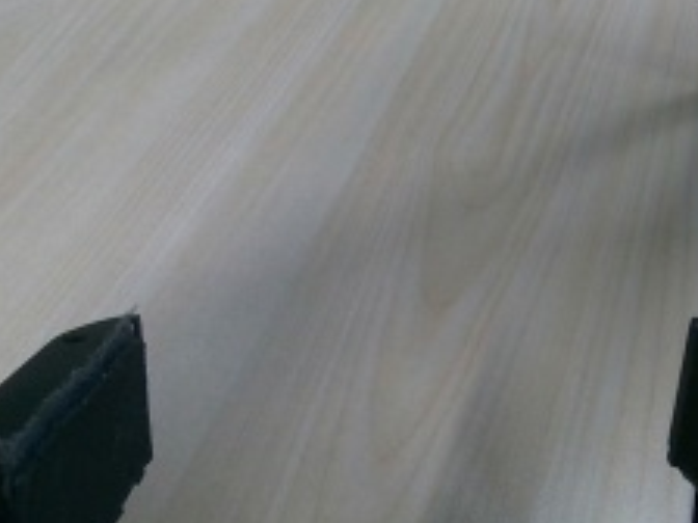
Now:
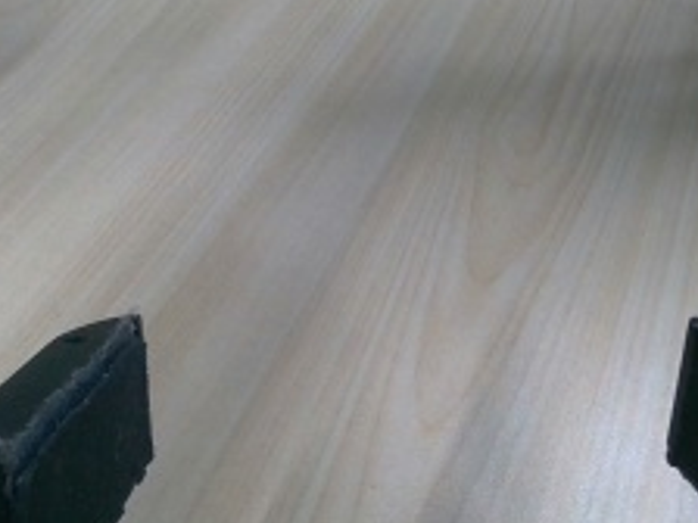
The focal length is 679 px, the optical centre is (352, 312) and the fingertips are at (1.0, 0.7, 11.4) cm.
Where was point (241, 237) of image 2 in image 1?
[196, 271]
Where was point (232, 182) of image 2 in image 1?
[186, 216]
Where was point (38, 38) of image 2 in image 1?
out of view
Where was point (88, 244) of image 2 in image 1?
[43, 285]
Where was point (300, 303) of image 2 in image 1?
[254, 336]
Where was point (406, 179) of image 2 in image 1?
[361, 206]
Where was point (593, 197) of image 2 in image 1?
[547, 219]
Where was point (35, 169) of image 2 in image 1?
out of view
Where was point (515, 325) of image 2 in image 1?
[469, 350]
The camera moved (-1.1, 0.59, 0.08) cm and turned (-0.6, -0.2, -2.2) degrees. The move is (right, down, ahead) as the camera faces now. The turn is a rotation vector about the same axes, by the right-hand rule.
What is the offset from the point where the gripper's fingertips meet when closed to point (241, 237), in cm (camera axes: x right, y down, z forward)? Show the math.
Match in image 1: (196, 271)
Lens distortion: small
Corrected for the turn = (196, 271) rotated by (0.6, 0.2, 2.2) degrees = (200, 258)
Parallax in x = 200 - 241 = -41 px
Pixels from centre = 200 - 352 = -152 px
Depth = (focal length * move right - pixels from centre * move ahead) / parallax = (679 * (-1.1) - (-152) * 0.08) / (-41) = (-746.9 - (-12.16)) / (-41) = -734.74 / (-41) = 17.9 cm
Right of the camera = (x - centre x) * depth / focal length = (241 - 352) * 17.9 / 679 = -2.9 cm
Down from the camera = (y - centre y) * depth / focal length = (237 - 312) * 17.9 / 679 = -2.0 cm
Offset = (right, down, depth) - fingertips = (-2.9, -2.0, 17.9) - (1.0, 0.7, 11.4) = (-3.9, -2.7, 6.5) cm
Would closing now pinch that exact spot? no
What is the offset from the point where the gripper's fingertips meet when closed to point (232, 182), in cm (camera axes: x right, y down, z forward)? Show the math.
Match in image 1: (186, 216)
Lens distortion: small
Corrected for the turn = (186, 216) rotated by (0.6, 0.2, 2.2) degrees = (192, 203)
Parallax in x = 192 - 232 = -40 px
Pixels from centre = 192 - 352 = -160 px
Depth = (focal length * move right - pixels from centre * move ahead) / parallax = (679 * (-1.1) - (-160) * 0.08) / (-40) = (-746.9 - (-12.8)) / (-40) = -734.1 / (-40) = 18.4 cm
Right of the camera = (x - centre x) * depth / focal length = (232 - 352) * 18.4 / 679 = -3.3 cm
Down from the camera = (y - centre y) * depth / focal length = (182 - 312) * 18.4 / 679 = -3.5 cm
Offset = (right, down, depth) - fingertips = (-3.3, -3.5, 18.4) - (1.0, 0.7, 11.4) = (-4.3, -4.2, 7.0) cm
Would closing now pinch that exact spot? no
